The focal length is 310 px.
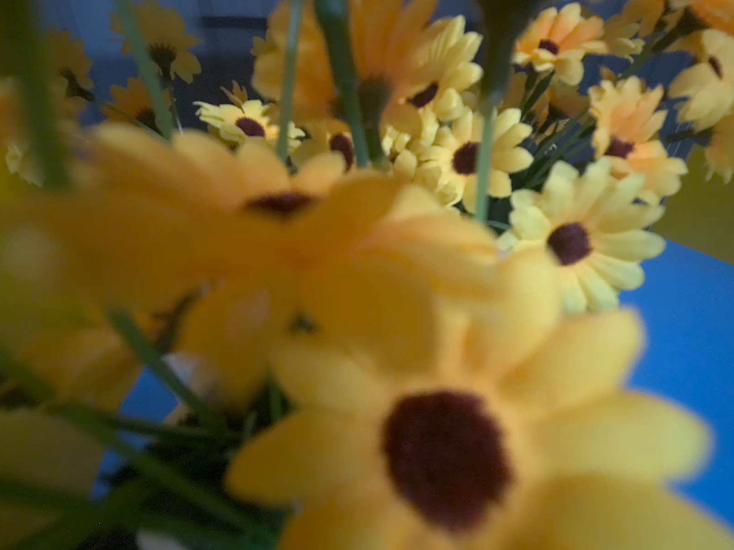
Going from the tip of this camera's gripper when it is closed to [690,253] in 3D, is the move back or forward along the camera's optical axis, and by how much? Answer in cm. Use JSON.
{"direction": "forward", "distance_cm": 22.1}

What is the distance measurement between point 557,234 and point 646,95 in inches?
2.10

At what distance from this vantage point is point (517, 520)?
0.042m

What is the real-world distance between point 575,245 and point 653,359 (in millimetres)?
176

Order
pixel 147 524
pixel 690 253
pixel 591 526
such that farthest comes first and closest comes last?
pixel 690 253
pixel 147 524
pixel 591 526

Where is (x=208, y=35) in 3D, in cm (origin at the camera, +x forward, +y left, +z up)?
(27.4, 14.9, 21.0)

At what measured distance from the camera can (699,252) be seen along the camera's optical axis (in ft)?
1.047

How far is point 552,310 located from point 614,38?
111 mm

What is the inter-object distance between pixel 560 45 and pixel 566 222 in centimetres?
7.0

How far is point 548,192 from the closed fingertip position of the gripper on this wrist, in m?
0.089

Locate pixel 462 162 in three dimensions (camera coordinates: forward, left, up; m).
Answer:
(0.113, -0.033, 0.038)

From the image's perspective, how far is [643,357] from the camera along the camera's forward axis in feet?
0.675

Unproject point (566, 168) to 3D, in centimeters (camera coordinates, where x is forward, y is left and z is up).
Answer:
(8.0, -4.8, 2.4)

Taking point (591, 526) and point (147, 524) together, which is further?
point (147, 524)

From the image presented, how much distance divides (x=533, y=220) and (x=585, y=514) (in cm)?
6.0

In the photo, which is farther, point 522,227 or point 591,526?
point 522,227

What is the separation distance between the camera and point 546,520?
0.135 ft

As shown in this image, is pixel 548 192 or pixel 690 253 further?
pixel 690 253

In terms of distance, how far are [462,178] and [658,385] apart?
0.176m

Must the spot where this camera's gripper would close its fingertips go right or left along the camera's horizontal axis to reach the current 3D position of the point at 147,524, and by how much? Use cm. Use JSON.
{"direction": "left", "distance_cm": 3.7}

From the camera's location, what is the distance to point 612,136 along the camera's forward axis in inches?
4.07

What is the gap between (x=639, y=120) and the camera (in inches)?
4.05

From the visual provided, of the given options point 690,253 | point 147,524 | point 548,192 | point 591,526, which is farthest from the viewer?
point 690,253

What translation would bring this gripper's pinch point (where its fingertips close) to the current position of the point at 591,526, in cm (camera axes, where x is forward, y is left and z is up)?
(-5.6, -3.5, 2.2)

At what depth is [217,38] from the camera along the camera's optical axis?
10.98 inches

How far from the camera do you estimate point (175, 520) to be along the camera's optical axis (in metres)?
0.059

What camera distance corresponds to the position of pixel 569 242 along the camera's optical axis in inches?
3.47
